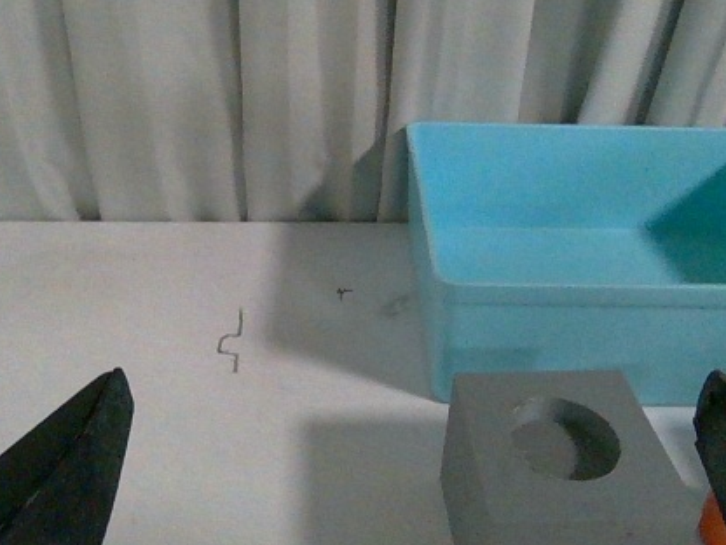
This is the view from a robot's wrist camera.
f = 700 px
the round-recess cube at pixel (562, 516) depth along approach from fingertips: 11 centimeters
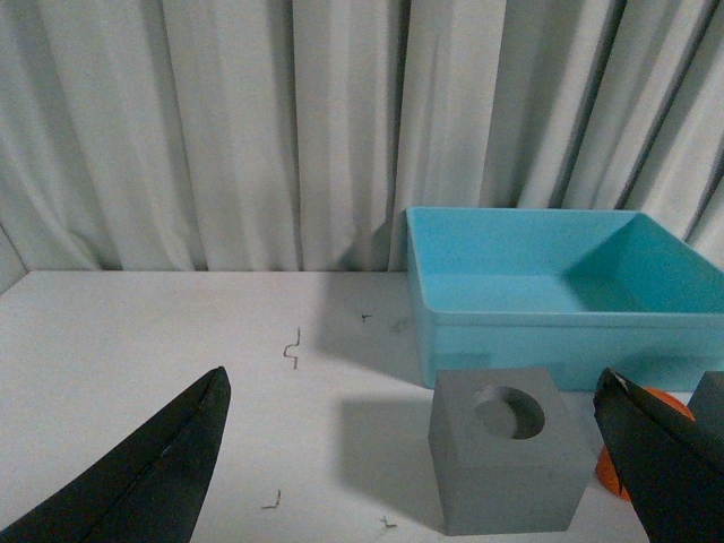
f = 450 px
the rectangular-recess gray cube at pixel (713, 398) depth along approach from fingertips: 19 centimeters
